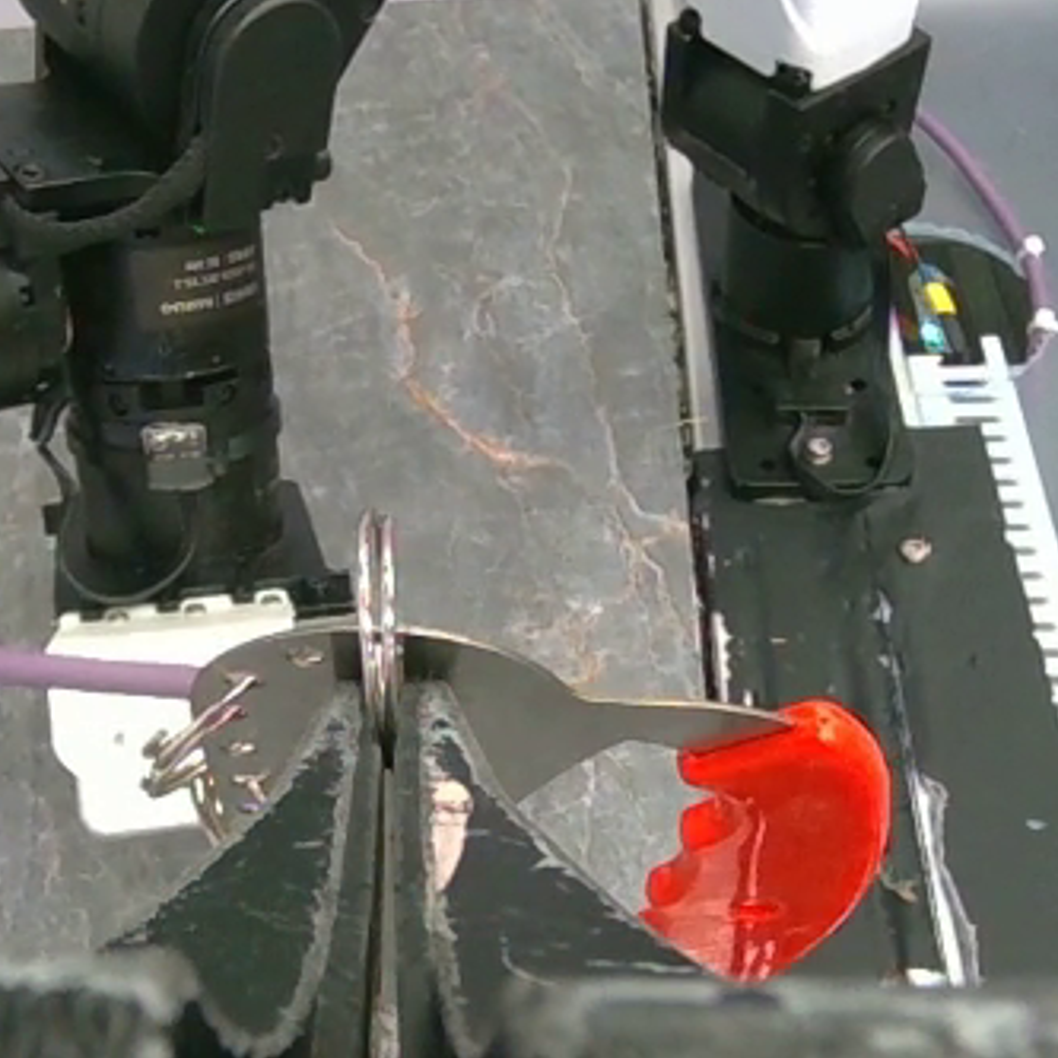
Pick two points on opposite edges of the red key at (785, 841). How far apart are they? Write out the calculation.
Actual size ≈ 2.6 cm
Edges: (680, 815), (880, 866)
Size in the image = √((880 - 680)² + (866 - 815)²) = 206 px
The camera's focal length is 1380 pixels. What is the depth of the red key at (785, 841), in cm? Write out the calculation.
Distance = focal length · actual size / size in the image = 1380 · 2.6 / 206 = 17.4 cm
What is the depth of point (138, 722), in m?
0.332
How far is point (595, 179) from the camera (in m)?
0.658
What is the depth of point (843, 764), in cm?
15.6
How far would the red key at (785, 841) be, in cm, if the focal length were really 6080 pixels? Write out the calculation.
Distance = focal length · actual size / size in the image = 6080 · 2.6 / 206 = 76.7 cm
